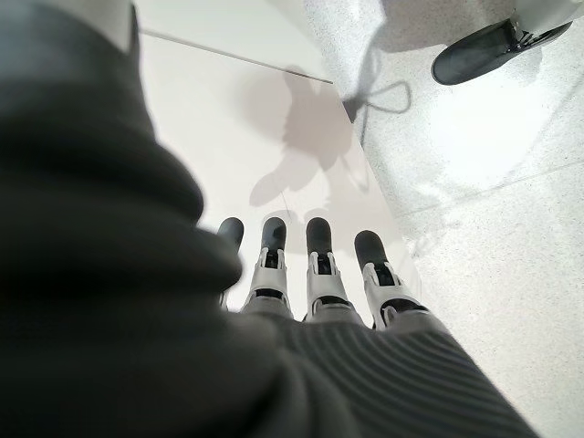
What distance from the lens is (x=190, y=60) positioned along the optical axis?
188 millimetres

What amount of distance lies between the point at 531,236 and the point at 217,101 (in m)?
0.567

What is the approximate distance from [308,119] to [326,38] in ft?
0.913

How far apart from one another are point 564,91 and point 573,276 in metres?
0.304

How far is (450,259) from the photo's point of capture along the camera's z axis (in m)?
0.520

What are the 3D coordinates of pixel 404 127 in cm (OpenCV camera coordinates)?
(24.7, -17.1, 49.2)

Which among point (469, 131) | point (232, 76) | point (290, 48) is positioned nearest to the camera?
point (232, 76)

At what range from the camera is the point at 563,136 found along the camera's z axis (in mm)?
409

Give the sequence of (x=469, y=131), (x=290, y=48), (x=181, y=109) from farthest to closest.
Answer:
(x=469, y=131), (x=290, y=48), (x=181, y=109)

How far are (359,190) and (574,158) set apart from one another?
35.3 cm

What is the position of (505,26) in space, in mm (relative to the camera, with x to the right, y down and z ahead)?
(342, -281, 380)

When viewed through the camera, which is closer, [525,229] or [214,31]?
[214,31]

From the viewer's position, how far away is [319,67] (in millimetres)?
427

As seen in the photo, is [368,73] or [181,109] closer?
[181,109]

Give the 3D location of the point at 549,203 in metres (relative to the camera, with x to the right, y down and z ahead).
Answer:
(0.465, -0.030, 0.439)

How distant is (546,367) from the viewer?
49.4 centimetres

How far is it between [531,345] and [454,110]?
0.457 meters

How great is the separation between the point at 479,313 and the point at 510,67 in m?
0.431

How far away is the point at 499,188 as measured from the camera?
18.19 inches

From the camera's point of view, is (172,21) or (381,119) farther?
(381,119)

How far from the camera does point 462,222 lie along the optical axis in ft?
1.630

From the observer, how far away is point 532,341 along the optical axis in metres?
0.494

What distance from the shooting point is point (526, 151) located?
1.424 ft
